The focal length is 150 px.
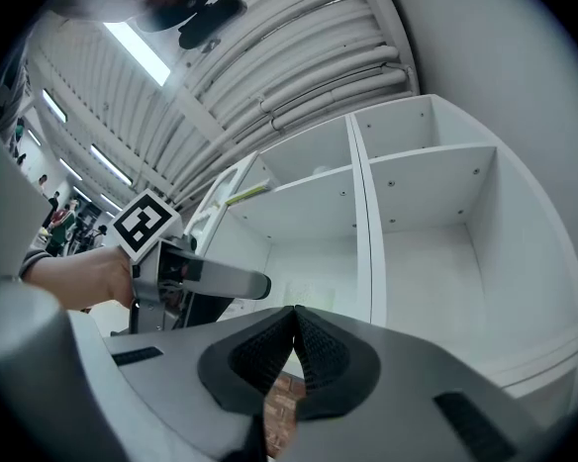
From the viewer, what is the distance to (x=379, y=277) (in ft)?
0.459

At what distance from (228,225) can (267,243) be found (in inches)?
7.45

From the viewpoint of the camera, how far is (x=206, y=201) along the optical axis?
630 millimetres

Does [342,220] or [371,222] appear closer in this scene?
[371,222]

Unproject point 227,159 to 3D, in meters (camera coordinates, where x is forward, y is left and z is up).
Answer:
(1.418, 0.648, 0.738)

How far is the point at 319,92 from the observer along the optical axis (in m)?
0.814

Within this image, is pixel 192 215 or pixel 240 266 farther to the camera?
pixel 192 215

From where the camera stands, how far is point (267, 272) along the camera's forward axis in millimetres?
556

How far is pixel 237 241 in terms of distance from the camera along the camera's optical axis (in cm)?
48.0

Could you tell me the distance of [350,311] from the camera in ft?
1.122

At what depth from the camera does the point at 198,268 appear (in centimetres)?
12.5

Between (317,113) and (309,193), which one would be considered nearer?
(309,193)

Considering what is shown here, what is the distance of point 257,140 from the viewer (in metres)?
1.191

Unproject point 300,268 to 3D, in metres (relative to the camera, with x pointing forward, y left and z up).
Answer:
(0.491, -0.038, -0.126)

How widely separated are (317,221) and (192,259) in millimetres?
341

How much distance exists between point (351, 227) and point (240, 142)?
1.334 m

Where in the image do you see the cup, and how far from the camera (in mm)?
(310, 299), 419 mm

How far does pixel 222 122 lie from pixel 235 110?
0.227m
